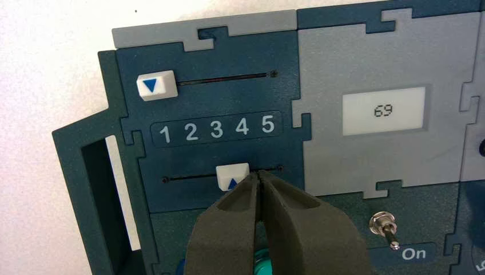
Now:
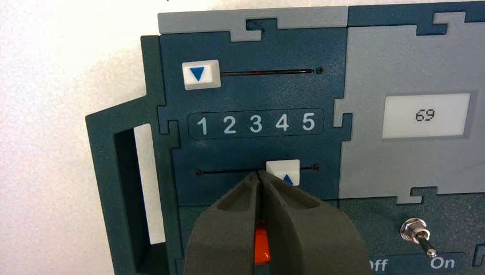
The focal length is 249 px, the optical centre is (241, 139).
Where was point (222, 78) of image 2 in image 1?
[179, 87]
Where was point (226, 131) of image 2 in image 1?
[188, 138]
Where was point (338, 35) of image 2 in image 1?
[289, 38]
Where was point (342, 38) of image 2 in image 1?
[293, 40]
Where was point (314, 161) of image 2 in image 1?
[277, 162]
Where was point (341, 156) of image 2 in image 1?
[303, 156]
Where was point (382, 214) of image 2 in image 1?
[350, 210]
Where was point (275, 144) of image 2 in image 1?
[237, 148]
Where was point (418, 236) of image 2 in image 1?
[385, 229]
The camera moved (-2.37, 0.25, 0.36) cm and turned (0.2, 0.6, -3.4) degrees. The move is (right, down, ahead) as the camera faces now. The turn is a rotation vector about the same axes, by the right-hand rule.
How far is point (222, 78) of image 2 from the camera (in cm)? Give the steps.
Match in image 1: (179, 87)
Lens distortion: small
Corrected for the turn = (179, 87) rotated by (-0.2, -0.6, 3.4) degrees = (179, 84)
Disparity in x = 179 - 222 = -43 px
Pixels from centre = 179 - 241 = -62 px
Depth = (focal length · move right - pixels from centre · move ahead) / disparity = (249 · (-2.37) - (-62) · 0.36) / (-43) = (-590.13 - (-22.32)) / (-43) = -567.81 / (-43) = 13.2 cm
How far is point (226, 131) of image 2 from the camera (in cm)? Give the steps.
Match in image 1: (188, 138)
Lens distortion: small
Corrected for the turn = (188, 138) rotated by (-0.2, -0.6, 3.4) degrees = (185, 136)
Disparity in x = 185 - 226 = -41 px
Pixels from centre = 185 - 241 = -56 px
Depth = (focal length · move right - pixels from centre · move ahead) / disparity = (249 · (-2.37) - (-56) · 0.36) / (-41) = (-590.13 - (-20.16)) / (-41) = -569.97 / (-41) = 13.9 cm
